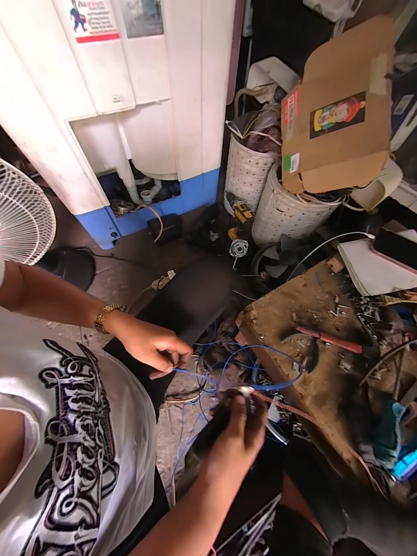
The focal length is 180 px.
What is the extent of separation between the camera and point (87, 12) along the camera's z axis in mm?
391

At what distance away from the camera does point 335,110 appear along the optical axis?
50.3cm

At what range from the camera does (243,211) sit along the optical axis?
0.797m

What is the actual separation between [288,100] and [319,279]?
56.8cm

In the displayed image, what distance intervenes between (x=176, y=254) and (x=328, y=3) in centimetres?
91.1

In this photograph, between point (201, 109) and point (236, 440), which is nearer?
point (236, 440)

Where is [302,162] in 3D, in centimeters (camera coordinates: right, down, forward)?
(28.3, -34.7, 55.4)

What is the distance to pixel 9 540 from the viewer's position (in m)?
0.123

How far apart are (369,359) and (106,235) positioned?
1.019 m

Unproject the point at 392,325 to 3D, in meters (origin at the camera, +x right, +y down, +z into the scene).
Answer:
(0.423, 0.109, 0.422)

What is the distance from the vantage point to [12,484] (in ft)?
0.445

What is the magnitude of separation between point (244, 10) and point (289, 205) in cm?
83.7

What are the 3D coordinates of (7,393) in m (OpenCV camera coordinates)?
(-0.170, 0.097, 0.156)

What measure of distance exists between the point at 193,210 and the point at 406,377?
999mm

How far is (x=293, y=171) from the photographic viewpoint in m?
0.574

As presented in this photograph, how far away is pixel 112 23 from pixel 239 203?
1.926 ft

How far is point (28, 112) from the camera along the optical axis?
46.3 cm

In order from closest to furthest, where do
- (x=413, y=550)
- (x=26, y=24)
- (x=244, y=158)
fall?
(x=413, y=550)
(x=26, y=24)
(x=244, y=158)

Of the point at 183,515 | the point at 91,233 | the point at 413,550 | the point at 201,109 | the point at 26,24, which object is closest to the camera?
the point at 183,515

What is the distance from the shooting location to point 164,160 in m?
0.763

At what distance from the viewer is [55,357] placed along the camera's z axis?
0.197 metres

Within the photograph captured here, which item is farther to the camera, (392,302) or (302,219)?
(302,219)

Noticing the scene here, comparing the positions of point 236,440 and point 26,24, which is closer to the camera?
point 236,440
